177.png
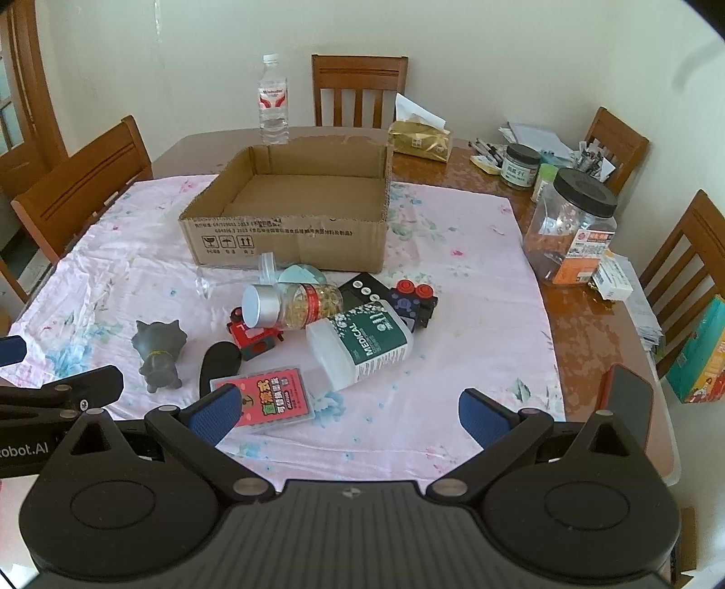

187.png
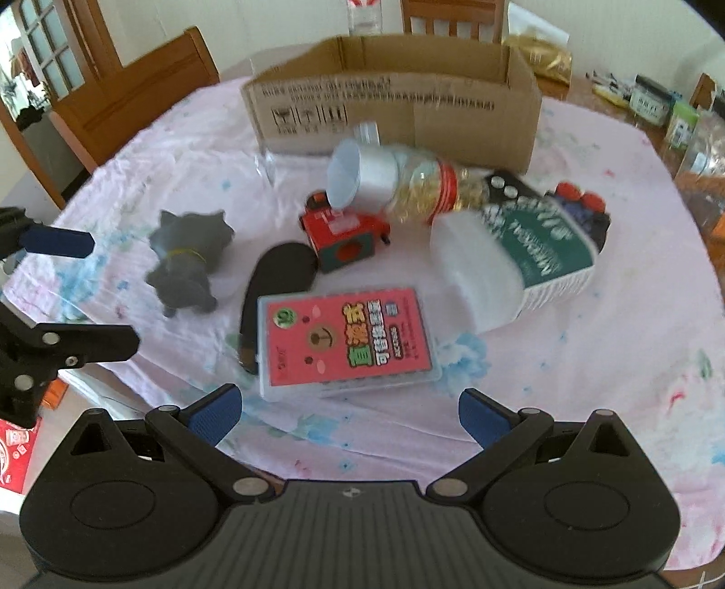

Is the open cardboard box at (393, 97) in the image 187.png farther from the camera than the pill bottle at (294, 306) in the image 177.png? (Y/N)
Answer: N
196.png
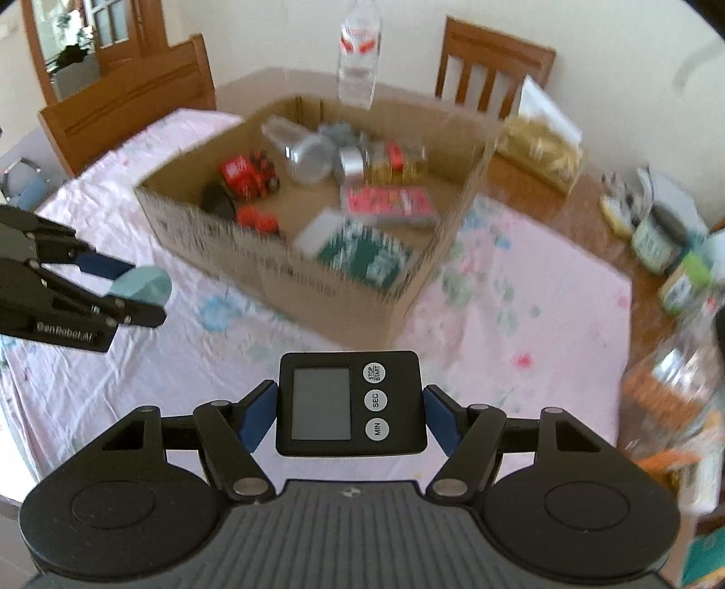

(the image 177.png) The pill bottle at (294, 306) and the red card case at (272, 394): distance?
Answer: approx. 3.2 inches
